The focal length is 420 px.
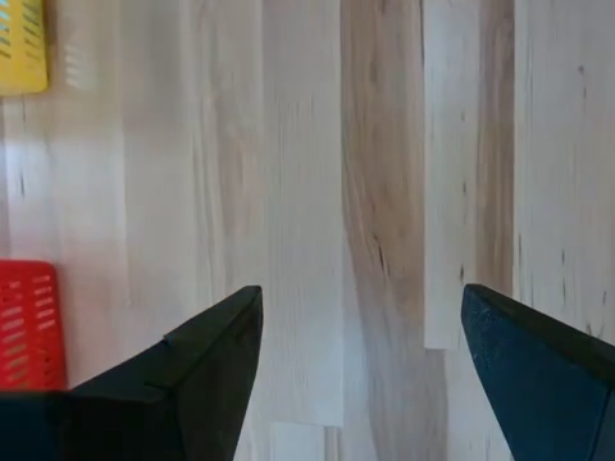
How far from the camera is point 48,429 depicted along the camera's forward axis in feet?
0.121

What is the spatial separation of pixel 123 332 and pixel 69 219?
0.262 ft

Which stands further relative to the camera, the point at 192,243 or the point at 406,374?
the point at 192,243

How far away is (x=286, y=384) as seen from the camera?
0.787 ft

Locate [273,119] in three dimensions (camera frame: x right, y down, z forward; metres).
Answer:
(-0.019, -0.062, 0.234)

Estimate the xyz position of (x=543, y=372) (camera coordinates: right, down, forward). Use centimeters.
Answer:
(4.2, 2.5, 7.1)

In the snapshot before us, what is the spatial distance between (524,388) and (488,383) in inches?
0.58

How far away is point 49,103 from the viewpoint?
0.271m

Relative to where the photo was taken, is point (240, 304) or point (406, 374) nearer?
point (240, 304)

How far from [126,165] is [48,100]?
7.0 cm

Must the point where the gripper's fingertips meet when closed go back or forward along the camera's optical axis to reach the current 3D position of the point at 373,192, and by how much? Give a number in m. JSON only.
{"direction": "forward", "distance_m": 0.114}

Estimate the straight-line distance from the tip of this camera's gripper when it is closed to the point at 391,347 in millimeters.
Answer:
127

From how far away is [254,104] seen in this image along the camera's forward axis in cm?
23.7

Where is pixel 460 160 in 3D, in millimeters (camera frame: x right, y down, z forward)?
(79, -36, 210)

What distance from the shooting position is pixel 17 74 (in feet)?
0.800

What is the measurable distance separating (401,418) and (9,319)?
221 millimetres

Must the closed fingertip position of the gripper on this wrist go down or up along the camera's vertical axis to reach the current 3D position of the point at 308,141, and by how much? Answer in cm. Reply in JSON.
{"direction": "up", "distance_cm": 6.9}

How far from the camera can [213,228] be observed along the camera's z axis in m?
0.246

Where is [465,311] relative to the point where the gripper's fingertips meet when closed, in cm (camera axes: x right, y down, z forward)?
(2.4, 0.1, -0.4)

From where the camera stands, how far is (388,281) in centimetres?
22.2

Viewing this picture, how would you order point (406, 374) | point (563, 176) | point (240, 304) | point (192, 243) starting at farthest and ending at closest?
point (192, 243) → point (406, 374) → point (563, 176) → point (240, 304)

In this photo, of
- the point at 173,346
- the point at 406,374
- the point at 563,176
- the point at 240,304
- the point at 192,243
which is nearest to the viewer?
the point at 173,346

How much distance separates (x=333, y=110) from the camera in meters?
0.225

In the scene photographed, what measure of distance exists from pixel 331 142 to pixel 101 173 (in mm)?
146

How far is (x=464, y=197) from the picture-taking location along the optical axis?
21.0 cm

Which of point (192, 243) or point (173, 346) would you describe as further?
point (192, 243)

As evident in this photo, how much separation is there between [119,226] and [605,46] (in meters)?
0.282
